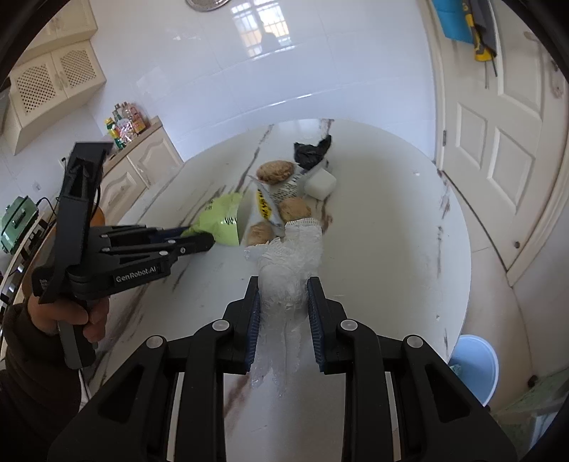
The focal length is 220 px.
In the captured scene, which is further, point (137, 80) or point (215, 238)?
point (137, 80)

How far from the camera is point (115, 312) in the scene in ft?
0.623

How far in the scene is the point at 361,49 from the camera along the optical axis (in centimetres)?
78.6

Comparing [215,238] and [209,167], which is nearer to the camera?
[215,238]

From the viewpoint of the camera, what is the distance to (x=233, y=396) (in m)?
0.104

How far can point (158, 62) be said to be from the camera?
838 millimetres

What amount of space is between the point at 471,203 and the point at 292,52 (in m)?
1.213

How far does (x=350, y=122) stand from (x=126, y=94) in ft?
4.851

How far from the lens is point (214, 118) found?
44.09 inches

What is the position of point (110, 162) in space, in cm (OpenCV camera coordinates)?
(-82.4, -32.0, 77.6)

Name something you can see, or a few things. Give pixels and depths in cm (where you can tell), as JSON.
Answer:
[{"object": "white block", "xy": [320, 183], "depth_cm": 19.9}, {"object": "clear plastic bag", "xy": [288, 263]}, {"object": "blue bucket", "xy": [477, 366]}]

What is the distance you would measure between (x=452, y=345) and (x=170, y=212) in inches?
14.39

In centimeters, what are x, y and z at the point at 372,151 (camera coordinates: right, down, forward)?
(10.9, -9.4, 23.9)

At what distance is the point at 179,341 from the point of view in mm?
71

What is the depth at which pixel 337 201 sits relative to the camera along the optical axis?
19.7 cm

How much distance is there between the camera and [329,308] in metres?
0.089

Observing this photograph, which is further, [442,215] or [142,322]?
[142,322]

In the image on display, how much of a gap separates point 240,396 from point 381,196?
0.193 metres
